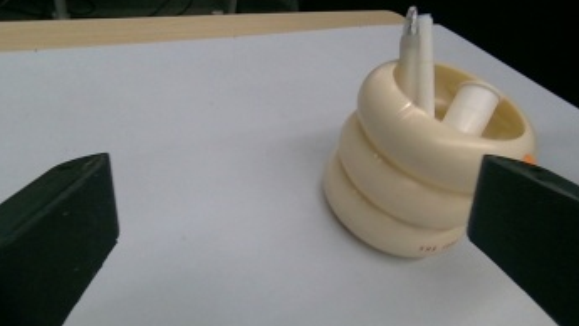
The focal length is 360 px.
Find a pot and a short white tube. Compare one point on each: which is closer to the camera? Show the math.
Pot: at (423, 170), depth: about 18.9 cm
Short white tube: at (472, 106), depth: about 21.7 cm
Comparison: 18.9 < 21.7
Answer: pot
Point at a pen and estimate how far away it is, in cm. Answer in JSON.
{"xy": [415, 57], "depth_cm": 22.0}
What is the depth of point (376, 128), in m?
0.199
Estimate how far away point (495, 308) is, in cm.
22.9
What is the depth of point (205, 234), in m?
0.222
